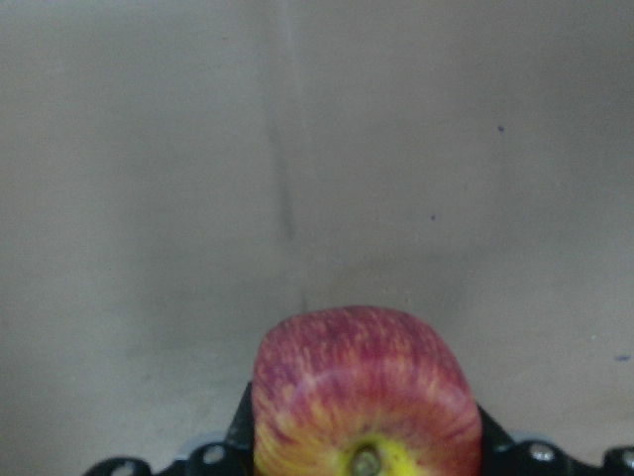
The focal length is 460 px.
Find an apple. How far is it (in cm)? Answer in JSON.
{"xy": [362, 394], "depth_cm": 11.5}
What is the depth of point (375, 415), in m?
0.116
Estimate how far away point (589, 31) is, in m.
0.197
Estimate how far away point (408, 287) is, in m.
0.199
